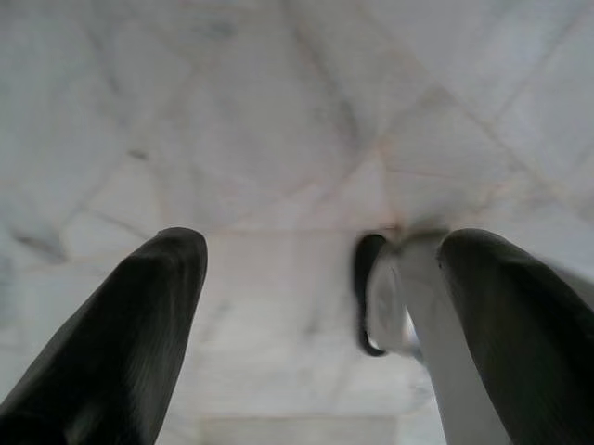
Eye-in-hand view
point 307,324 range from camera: 606 mm.
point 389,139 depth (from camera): 582 mm.
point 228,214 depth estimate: 602 mm.
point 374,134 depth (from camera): 583 mm.
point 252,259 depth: 604 mm.
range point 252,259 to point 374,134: 275 mm.
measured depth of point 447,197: 582 mm.
